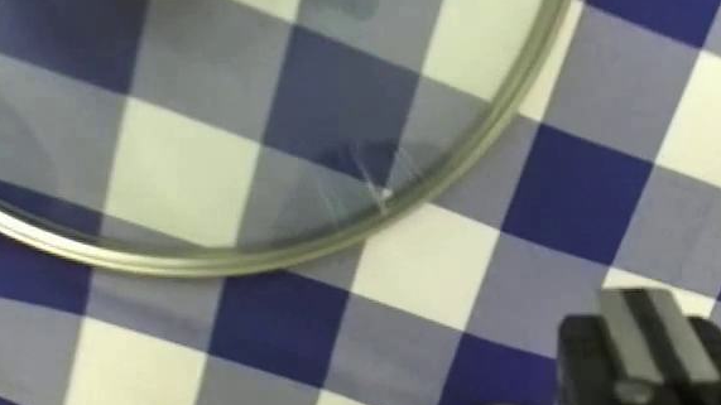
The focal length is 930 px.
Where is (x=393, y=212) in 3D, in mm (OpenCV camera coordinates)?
(12, 4, 316)

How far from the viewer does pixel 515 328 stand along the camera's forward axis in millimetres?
339

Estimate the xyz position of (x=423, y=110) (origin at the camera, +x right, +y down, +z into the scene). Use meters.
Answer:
(0.022, -0.031, 0.313)

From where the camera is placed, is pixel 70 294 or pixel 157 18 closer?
pixel 157 18

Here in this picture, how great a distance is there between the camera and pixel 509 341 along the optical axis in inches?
13.41

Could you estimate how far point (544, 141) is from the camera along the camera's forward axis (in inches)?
12.50

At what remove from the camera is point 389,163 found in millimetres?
319

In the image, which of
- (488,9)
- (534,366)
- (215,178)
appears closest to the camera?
(488,9)

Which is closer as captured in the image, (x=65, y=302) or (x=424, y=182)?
(x=424, y=182)

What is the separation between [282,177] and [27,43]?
0.089 metres

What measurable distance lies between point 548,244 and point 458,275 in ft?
0.113

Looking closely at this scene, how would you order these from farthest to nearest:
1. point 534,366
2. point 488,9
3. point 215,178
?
point 534,366, point 215,178, point 488,9

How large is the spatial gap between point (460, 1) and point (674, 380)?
0.637 feet

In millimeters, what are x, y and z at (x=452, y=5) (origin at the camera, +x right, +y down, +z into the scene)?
(30, -64, 303)

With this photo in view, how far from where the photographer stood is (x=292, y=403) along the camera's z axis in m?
0.350

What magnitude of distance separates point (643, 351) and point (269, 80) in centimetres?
19.7

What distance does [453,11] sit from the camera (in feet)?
0.995

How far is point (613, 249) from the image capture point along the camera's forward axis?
329 mm

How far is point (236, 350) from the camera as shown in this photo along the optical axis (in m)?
0.344

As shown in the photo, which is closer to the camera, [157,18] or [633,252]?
[157,18]

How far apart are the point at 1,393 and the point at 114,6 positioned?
14.9 centimetres

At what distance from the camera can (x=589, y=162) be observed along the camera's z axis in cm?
31.9

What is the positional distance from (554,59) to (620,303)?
0.164m
